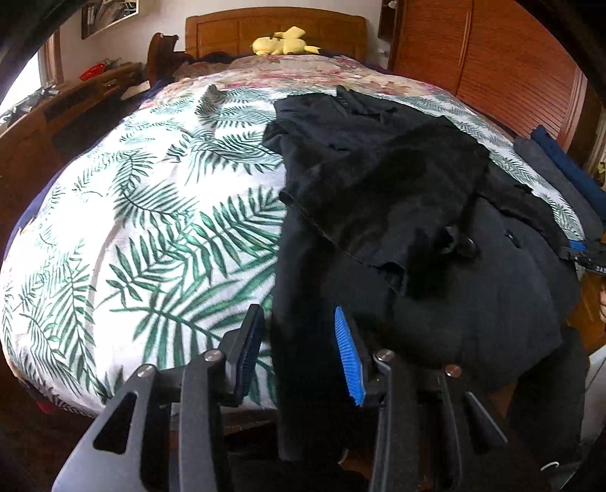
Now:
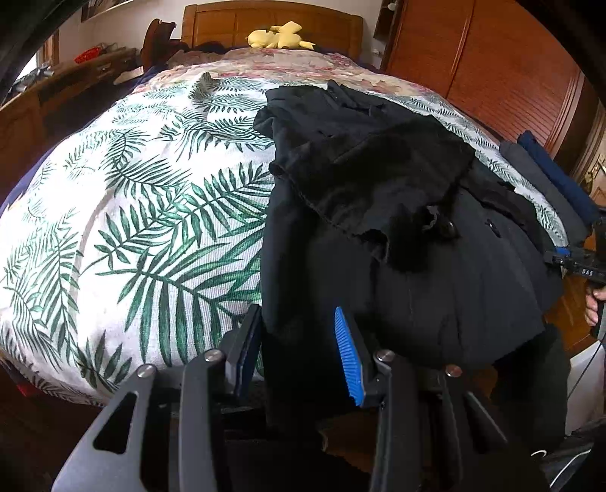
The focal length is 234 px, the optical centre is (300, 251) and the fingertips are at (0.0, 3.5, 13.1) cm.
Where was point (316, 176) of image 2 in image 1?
[328, 201]
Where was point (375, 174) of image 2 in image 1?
[390, 193]
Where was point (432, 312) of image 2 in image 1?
[450, 340]
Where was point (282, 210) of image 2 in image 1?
[294, 243]
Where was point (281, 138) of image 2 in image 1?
[291, 159]
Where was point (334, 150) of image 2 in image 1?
[347, 171]
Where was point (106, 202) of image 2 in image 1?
[115, 233]
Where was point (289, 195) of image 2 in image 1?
[301, 225]
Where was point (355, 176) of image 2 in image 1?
[369, 198]
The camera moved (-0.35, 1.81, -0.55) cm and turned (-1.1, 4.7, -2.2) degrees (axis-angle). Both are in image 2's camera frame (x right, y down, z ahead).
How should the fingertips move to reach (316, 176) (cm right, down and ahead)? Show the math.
Match in image 1: (328, 201)
Lens distortion: too large to triangulate
Depth by eye: about 15.9 cm
Right of the camera: about 1.1 cm
Down from the camera: about -5.4 cm
Offset = (right, down, depth) - fingertips = (1.1, -5.4, 15.9) - (0.0, 3.5, 13.1) = (1.1, -8.9, 2.8) cm
Is that point where the fingertips would close? no
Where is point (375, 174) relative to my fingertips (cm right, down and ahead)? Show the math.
Match in image 1: (390, 193)
Lens distortion: too large to triangulate
Depth by eye: about 18.1 cm
Right of the camera: about 6.2 cm
Down from the camera: about -6.5 cm
Offset = (right, down, depth) - fingertips = (6.2, -6.5, 18.1) - (0.0, 3.5, 13.1) = (6.2, -10.0, 5.0) cm
Is that point where the fingertips would close? no
